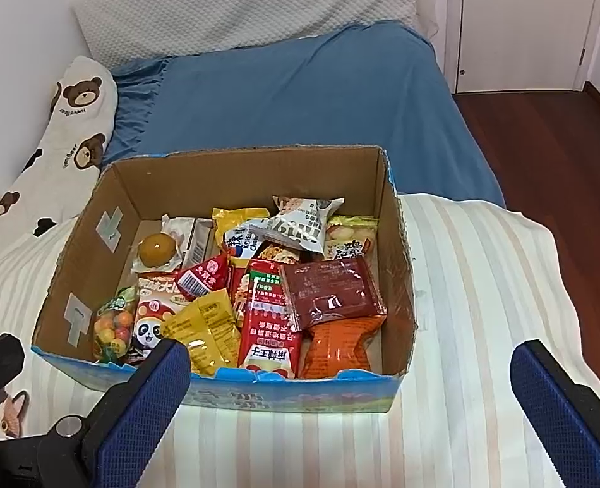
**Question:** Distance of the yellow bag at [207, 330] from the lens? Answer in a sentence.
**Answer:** The camera is 362mm from the yellow bag at [207, 330].

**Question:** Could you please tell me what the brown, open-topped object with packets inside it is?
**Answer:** It is an open cardboard box.

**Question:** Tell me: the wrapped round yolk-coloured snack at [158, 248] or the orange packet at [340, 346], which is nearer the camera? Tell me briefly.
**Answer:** The orange packet, I think.

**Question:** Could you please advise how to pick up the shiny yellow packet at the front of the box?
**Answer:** Please grip it gently by an edge and lift it slowly, so that the wrapper does not tear and its contents are not crushed.

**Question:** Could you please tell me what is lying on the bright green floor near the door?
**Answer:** The floor near the door is actually dark reddish-brown rather than bright green, and nothing is visibly lying on it.

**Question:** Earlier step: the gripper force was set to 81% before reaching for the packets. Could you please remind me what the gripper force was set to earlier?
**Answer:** It was set to 81%.

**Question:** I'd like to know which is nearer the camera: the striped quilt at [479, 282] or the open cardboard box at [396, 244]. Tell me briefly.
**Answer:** The open cardboard box, I think.

